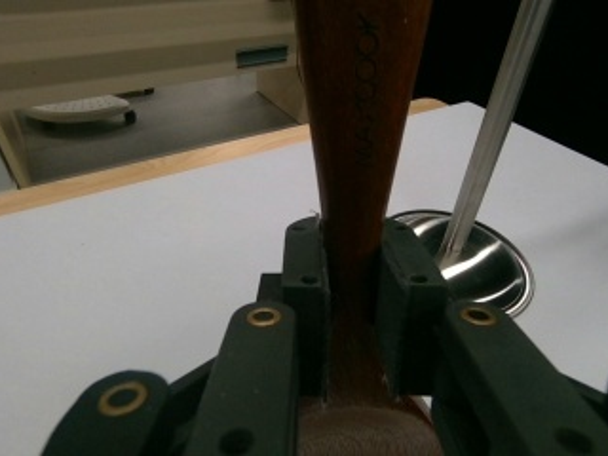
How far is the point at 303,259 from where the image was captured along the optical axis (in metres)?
0.086

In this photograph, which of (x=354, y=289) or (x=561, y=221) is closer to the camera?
(x=354, y=289)

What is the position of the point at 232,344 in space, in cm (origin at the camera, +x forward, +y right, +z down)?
(6.4, -1.1, 1.8)

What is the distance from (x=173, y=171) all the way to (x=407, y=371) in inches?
18.23

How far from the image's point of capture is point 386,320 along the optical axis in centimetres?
8.7

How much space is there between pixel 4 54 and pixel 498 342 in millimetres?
1444

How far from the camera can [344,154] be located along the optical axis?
0.260ft

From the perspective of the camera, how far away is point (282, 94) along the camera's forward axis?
6.259 feet

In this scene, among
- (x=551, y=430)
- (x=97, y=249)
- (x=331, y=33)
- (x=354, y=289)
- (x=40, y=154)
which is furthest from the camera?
(x=40, y=154)

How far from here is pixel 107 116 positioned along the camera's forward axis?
5.584 ft

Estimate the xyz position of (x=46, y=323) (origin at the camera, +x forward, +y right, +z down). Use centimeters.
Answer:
(30.2, -19.1, 7.1)

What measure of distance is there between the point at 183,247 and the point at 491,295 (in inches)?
10.58

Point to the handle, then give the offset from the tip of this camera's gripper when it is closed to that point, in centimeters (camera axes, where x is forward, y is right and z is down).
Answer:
[360, 143], offset (-3.6, 0.1, -2.3)

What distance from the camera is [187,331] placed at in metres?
0.304

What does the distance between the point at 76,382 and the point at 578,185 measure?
0.547m

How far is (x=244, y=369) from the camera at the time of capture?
58mm

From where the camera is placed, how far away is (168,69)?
4.447ft

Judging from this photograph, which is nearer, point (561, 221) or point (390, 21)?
point (390, 21)
